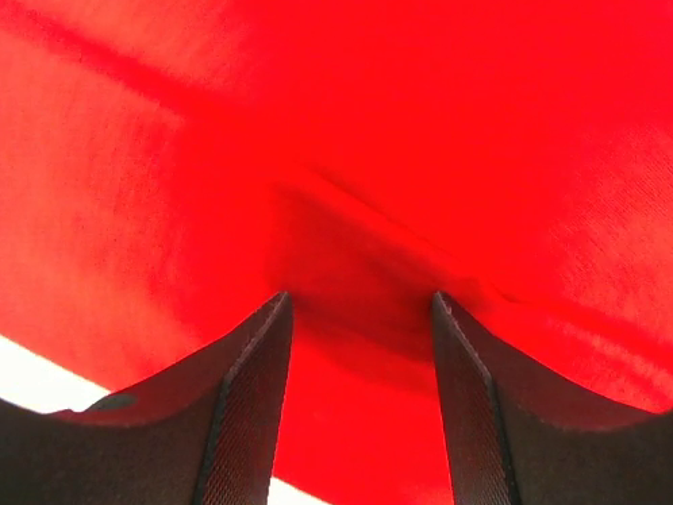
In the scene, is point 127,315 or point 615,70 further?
point 127,315

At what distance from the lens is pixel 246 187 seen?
0.142 m

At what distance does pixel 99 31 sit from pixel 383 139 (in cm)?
7.4

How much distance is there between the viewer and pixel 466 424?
0.095m

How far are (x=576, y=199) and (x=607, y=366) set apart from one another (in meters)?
0.052

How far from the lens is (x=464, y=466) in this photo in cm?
9.9

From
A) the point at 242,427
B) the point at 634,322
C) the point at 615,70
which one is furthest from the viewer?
the point at 634,322

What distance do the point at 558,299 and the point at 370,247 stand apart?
0.053m

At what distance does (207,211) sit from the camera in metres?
0.147

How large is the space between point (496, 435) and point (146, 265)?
4.65 inches

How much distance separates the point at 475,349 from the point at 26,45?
13.0 centimetres

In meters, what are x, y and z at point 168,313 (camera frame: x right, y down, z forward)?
(-0.051, 0.019, 0.166)

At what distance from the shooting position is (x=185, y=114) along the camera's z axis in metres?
0.136

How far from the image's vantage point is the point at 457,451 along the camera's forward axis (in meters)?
0.106

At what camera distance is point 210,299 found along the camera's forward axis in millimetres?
161

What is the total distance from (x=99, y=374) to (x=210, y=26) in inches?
4.79

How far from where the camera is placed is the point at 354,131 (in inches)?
5.13

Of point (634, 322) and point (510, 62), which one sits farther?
point (634, 322)

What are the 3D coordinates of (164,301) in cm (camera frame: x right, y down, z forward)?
(-5.2, 1.5, 16.4)

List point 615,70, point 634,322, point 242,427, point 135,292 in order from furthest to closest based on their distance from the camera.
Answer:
point 135,292
point 634,322
point 615,70
point 242,427

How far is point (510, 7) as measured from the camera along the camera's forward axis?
111 mm

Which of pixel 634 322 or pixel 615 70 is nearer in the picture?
pixel 615 70

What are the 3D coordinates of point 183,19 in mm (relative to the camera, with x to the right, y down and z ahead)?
(-36, -55, 125)
